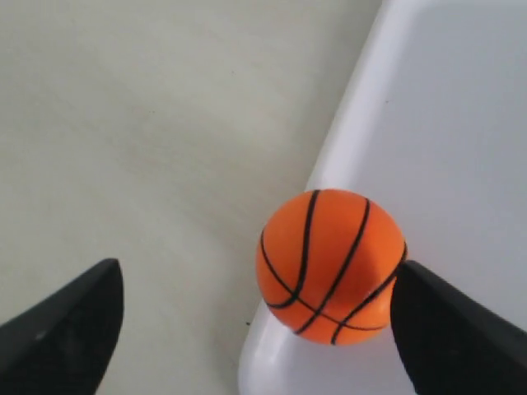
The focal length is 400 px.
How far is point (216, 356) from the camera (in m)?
0.191
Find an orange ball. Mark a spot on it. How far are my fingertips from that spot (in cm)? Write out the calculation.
Where the fingertips would meet: pixel (260, 288), depth ≈ 12.0 cm
Orange ball: pixel (329, 263), depth ≈ 13.1 cm
Ahead = object depth − fingertip depth = 13.1 − 12.0 = 1.1 cm
Right of the fingertips ≈ 2.2 cm
Down from the fingertips ≈ -0.5 cm
Total distance = √(ahead² + right² + down²) = √(1.1² + 2.2² + (-0.5)²) = 2.5 cm
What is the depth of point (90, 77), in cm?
30.8
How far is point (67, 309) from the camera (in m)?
0.086
